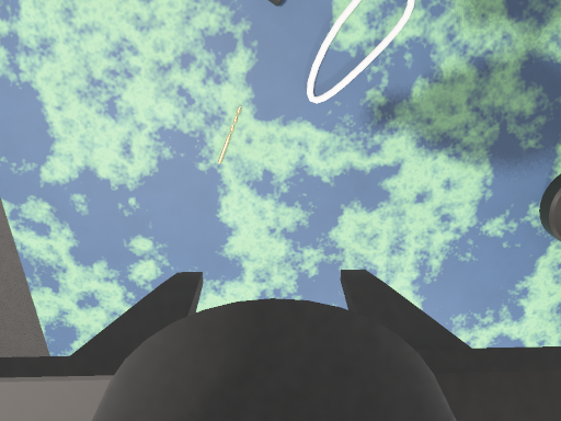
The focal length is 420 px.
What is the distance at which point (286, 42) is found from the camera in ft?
1.294

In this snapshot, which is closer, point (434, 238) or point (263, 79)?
point (263, 79)

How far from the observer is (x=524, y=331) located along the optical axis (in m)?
0.510

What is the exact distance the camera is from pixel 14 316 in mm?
1441

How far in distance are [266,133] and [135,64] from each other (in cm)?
14.0

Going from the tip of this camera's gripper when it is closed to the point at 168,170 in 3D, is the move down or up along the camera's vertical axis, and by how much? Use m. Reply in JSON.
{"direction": "up", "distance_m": 0.060}

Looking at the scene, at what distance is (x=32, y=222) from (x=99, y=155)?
0.109 metres

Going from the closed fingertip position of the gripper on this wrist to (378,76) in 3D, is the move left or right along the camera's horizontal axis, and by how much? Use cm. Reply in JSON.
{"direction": "right", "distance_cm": 9.7}

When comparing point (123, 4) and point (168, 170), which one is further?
point (168, 170)

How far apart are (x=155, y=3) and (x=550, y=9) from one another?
1.190 ft

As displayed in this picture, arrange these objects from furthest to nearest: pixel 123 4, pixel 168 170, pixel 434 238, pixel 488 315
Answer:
pixel 488 315
pixel 434 238
pixel 168 170
pixel 123 4

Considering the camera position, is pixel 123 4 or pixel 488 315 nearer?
pixel 123 4

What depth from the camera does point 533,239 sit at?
0.468m

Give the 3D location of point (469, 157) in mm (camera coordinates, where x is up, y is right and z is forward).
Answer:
(55, 195, 435)

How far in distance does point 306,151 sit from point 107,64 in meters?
0.208

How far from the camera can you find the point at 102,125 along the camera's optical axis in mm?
418

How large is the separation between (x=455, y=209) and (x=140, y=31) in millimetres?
364

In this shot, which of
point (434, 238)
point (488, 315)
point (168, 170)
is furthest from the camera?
point (488, 315)

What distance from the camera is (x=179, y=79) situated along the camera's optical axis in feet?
1.326

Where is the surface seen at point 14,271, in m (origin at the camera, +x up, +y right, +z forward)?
(-0.200, -0.872, 1.383)

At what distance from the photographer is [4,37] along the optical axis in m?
0.389

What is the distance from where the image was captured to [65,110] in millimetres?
412

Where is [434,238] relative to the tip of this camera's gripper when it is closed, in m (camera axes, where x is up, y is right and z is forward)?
(-0.012, 0.173, 0.342)

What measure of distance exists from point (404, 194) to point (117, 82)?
31.0 cm

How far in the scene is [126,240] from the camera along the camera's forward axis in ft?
1.511

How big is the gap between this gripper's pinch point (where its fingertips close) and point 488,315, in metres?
0.464

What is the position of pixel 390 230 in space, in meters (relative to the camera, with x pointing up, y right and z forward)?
(-0.022, 0.121, 0.462)
